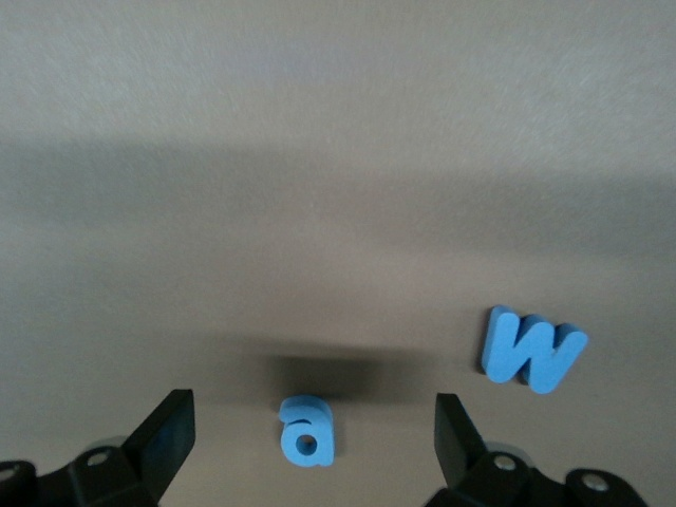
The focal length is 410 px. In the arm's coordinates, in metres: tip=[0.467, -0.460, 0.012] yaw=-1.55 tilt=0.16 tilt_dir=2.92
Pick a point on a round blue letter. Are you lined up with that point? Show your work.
Round blue letter: pixel (307, 431)
Going straight down, the gripper lands at: (320, 384)
Offset right in the picture ≈ -0.005 m
Offset up in the picture ≈ -0.020 m
Picture right, in the arm's axes = (cos(yaw), sin(yaw)) = (cos(-1.55), sin(-1.55)) = (0.021, -1.000)
Picture up, in the arm's axes = (-sin(yaw), cos(yaw)) = (1.000, 0.021)
Move = offset right · picture right + offset up · picture up = -0.005 · (0.021, -1.000) + (-0.020) · (1.000, 0.021) = (-0.020, 0.005) m
New position = tip + move = (0.467, -0.460) + (-0.020, 0.005) = (0.447, -0.455) m
Length of the move = √((-0.020)² + 0.005²) = 0.021 m
Lined up (within 0.02 m)? 0.021 ≥ 0.02, so no
